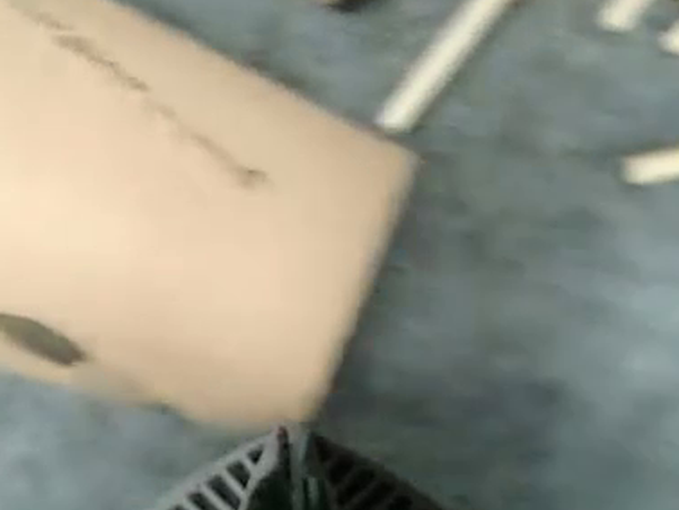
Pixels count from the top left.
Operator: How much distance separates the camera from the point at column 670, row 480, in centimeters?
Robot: 13.2 centimetres.
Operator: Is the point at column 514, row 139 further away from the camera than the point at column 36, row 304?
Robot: Yes.
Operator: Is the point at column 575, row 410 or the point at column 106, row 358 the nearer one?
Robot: The point at column 106, row 358.
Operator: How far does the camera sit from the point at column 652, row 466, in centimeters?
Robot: 13.2 centimetres.
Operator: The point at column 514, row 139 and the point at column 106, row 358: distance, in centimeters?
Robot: 7.7 centimetres.
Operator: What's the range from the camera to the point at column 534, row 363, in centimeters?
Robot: 13.5 centimetres.
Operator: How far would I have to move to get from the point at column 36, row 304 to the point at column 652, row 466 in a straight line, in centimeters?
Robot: 9.8 centimetres.
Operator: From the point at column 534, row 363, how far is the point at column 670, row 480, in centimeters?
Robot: 2.9 centimetres.
